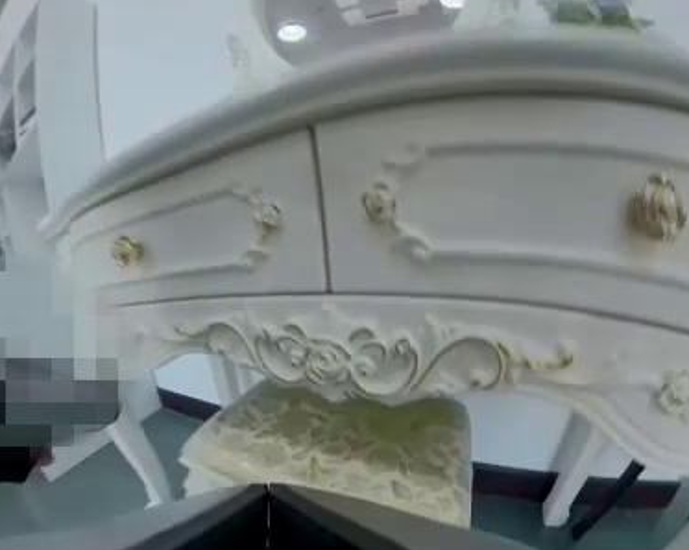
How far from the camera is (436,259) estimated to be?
0.604 ft

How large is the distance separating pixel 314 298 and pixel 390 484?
8.19 inches

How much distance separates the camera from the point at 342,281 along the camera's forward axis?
0.21m

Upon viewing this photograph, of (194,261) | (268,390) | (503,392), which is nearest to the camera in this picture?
(503,392)

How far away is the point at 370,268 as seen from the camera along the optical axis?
7.93 inches

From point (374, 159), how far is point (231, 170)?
0.11 m

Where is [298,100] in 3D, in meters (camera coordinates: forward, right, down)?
(0.177, -0.025, -0.116)

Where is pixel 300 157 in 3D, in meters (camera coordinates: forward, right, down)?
(0.203, -0.029, -0.086)

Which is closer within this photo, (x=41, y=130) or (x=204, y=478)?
(x=204, y=478)

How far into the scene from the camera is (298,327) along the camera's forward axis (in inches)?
8.57

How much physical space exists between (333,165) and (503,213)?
11.0cm

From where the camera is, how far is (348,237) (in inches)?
8.00

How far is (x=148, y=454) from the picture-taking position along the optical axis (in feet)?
1.33

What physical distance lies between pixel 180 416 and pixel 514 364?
120.8cm

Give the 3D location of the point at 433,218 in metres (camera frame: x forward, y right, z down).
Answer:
(0.181, 0.055, -0.035)

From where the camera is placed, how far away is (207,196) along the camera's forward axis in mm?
226

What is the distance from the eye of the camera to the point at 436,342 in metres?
0.19

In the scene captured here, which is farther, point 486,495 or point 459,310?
point 486,495

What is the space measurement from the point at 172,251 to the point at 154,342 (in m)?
0.11

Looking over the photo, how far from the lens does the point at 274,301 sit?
0.23 meters

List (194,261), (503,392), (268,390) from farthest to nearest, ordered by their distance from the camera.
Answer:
(268,390)
(194,261)
(503,392)

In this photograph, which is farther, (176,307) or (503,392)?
(176,307)

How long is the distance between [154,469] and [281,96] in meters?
0.68
